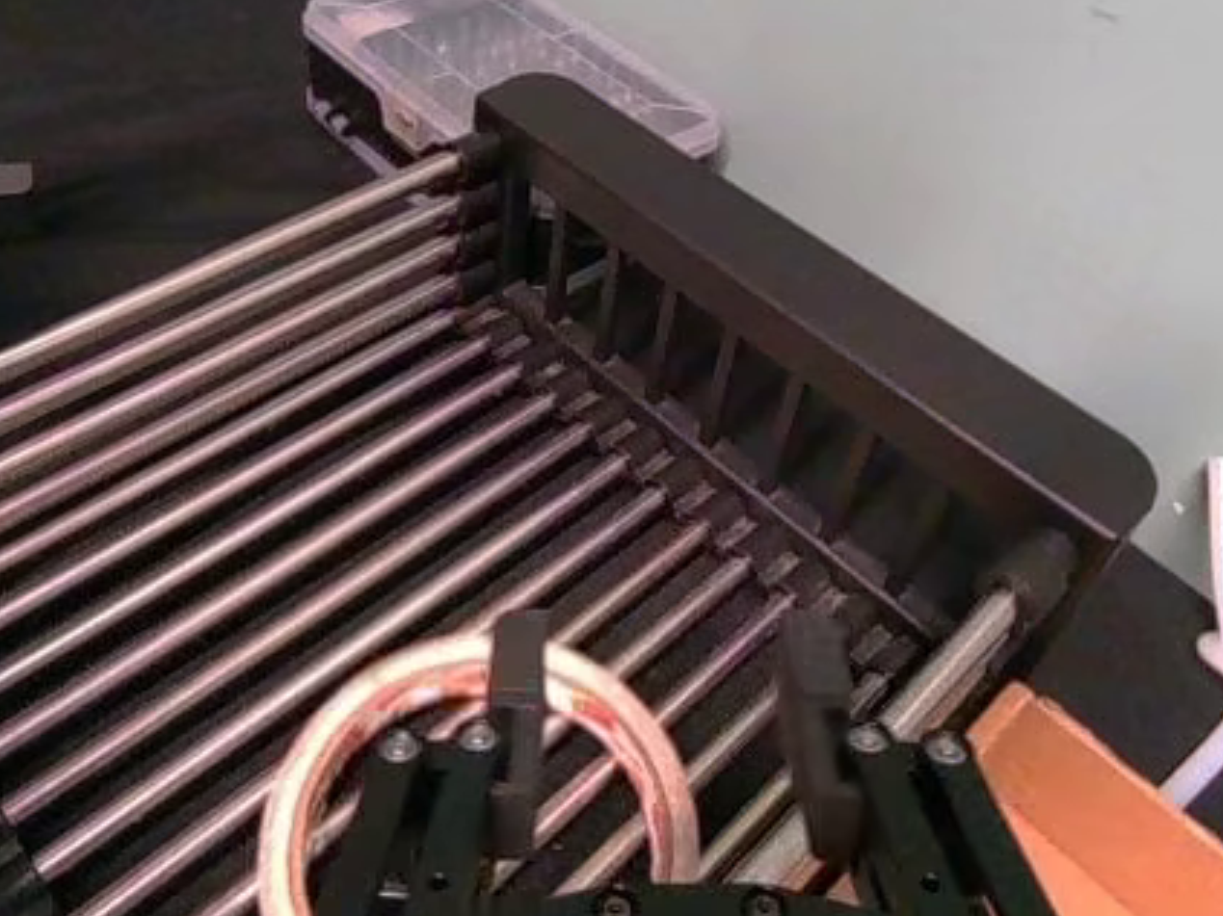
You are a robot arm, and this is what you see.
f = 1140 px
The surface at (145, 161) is 0 millimetres above the tabletop.
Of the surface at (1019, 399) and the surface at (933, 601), the surface at (933, 601) is lower.
